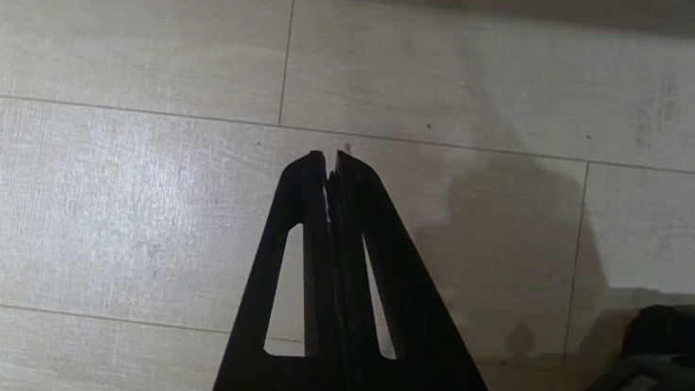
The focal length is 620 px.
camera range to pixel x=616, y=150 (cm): 59.7
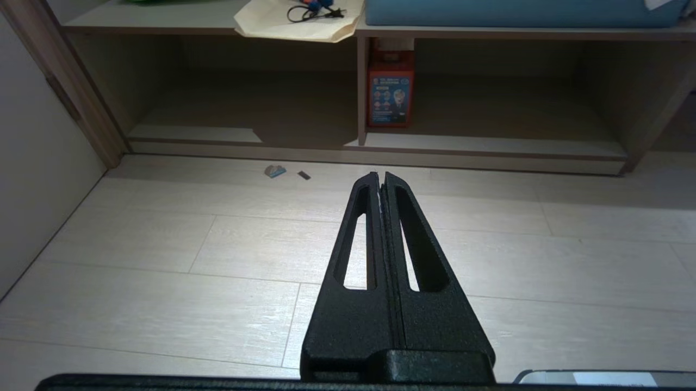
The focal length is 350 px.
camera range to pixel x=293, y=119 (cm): 120.3
